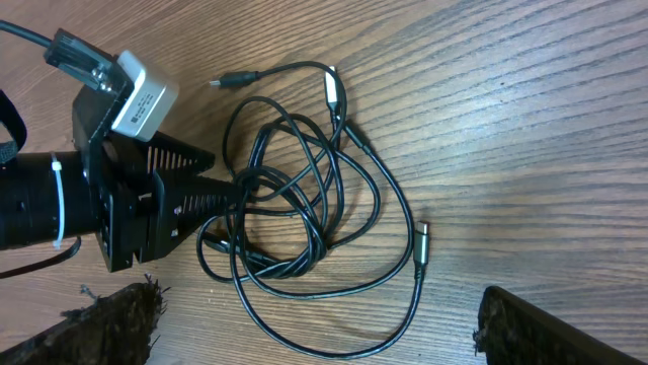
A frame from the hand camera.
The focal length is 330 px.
Query: Pick the nearer of the spot at pixel (197, 208) and the spot at pixel (216, 222). Format: JSON
Result: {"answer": "spot at pixel (197, 208)"}
Query: Estimate the extra distance from the camera to the spot at pixel (210, 150) compared with the spot at pixel (330, 306). [cm] Format: JSON
Result: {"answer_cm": 5.0}
Query: Is the spot at pixel (188, 99) nearer to the camera than the spot at pixel (279, 73), or the other way round? Format: JSON
Result: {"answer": "spot at pixel (279, 73)"}
Query: Say how far the spot at pixel (210, 150) is from the spot at pixel (330, 306). [cm] Format: JSON
Result: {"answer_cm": 18.4}
